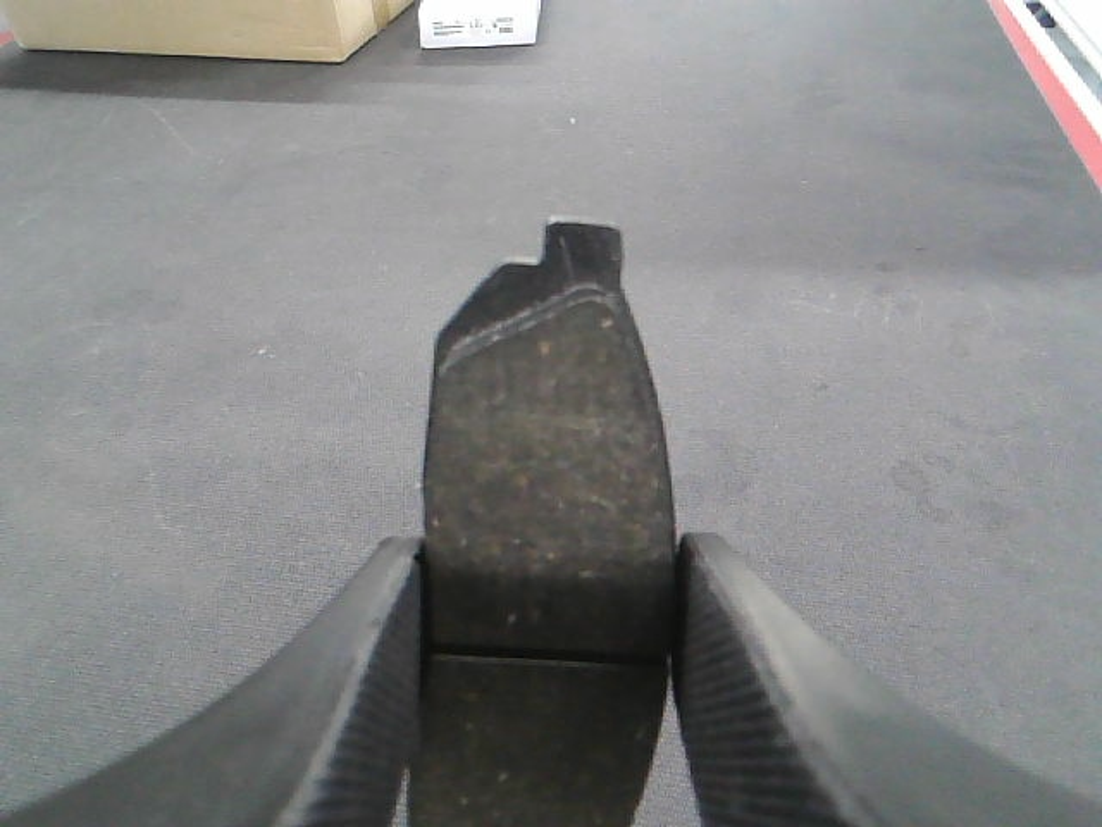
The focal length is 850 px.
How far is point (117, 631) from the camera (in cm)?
42.2
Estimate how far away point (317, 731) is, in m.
0.072
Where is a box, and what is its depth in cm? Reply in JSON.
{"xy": [272, 30], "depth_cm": 99.5}
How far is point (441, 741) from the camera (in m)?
0.119
